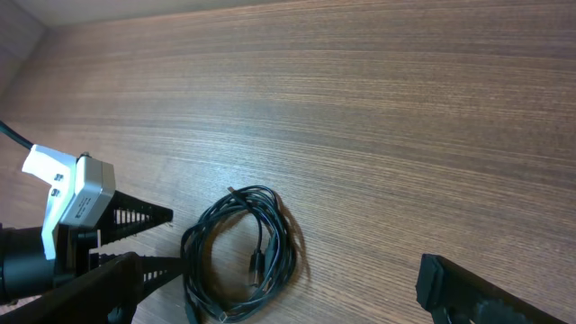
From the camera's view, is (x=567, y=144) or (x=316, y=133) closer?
(x=567, y=144)

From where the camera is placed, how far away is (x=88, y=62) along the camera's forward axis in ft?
2.007

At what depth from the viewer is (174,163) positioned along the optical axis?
0.405 meters

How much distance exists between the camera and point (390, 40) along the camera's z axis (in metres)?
0.350

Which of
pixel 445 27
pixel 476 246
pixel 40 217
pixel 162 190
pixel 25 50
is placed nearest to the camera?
pixel 476 246

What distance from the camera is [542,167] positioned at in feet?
0.802

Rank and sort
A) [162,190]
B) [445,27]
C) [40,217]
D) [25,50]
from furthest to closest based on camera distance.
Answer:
[25,50] > [40,217] > [162,190] > [445,27]

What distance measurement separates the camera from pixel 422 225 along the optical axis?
0.857 feet

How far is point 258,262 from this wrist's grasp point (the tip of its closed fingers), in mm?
195

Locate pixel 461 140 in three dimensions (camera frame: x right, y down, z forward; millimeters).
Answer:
(168, -20, 277)

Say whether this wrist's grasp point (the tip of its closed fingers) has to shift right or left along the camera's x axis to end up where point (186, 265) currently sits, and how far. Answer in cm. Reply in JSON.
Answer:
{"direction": "left", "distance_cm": 9.4}

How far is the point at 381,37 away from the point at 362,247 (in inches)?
9.91

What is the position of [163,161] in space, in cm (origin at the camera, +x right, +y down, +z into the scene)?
(-17.3, 0.0, 41.4)

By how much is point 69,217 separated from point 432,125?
13.06 inches

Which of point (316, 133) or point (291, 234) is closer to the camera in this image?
point (291, 234)

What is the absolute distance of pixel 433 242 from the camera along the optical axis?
253mm

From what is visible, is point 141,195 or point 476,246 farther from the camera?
point 141,195

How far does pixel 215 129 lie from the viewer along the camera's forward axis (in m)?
0.400

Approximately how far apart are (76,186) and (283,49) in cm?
30.5

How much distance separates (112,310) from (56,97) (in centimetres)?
70.4

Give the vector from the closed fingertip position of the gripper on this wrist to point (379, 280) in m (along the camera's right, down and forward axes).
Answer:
(0.084, 0.070, 0.162)

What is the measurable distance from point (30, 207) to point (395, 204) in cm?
58.1

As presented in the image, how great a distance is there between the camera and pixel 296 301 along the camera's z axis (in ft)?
0.904

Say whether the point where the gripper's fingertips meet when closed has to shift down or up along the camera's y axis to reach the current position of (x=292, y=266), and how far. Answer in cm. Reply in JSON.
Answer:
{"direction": "down", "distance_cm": 6.5}

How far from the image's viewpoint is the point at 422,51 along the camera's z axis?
328mm

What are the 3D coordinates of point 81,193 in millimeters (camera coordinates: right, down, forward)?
(-152, 24, 216)

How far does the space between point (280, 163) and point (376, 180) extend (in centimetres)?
11.0
